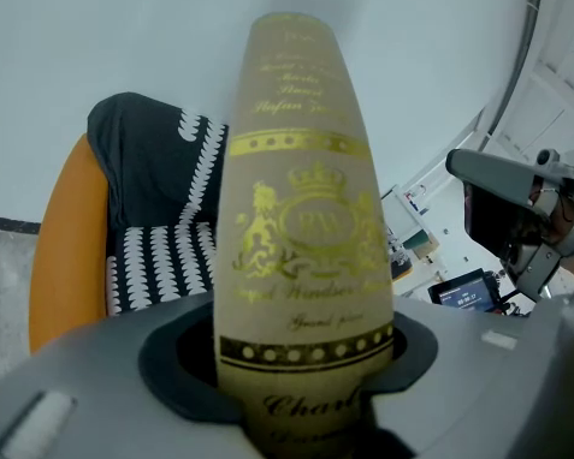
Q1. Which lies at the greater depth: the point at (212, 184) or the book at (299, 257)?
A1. That's the point at (212, 184).

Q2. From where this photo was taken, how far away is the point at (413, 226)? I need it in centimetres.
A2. Around 143.5 cm.

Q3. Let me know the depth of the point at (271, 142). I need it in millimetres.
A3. 53 mm, roughly.

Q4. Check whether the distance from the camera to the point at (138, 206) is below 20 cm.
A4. nope

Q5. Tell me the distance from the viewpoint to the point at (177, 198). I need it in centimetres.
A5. 42.3 cm or so.

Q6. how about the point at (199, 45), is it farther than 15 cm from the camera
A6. yep

